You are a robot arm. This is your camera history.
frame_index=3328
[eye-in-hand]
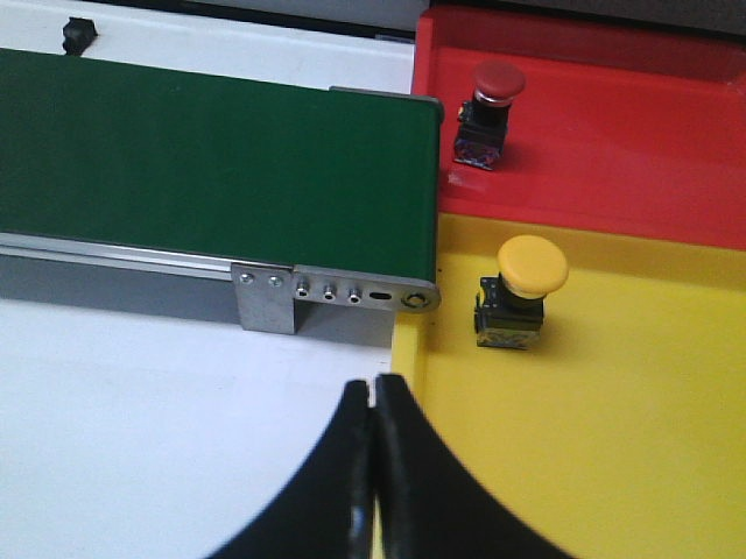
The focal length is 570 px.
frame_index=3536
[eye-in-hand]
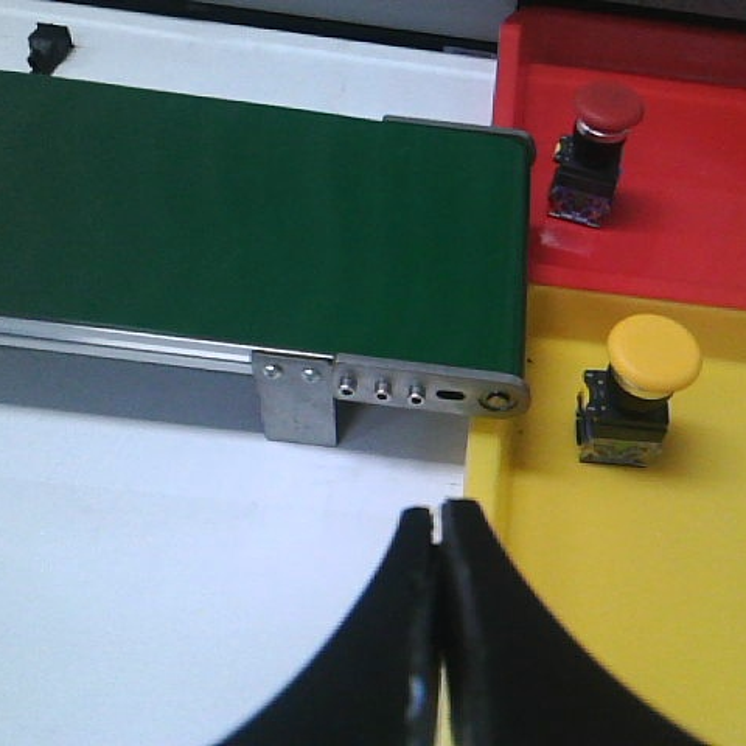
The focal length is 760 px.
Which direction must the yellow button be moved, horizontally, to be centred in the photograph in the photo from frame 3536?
left
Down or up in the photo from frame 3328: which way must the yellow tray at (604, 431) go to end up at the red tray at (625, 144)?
up
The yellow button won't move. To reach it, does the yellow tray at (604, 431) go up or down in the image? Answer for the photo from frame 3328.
up
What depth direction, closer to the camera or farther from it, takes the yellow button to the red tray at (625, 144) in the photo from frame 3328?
farther
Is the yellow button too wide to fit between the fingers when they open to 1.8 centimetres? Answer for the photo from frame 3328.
yes
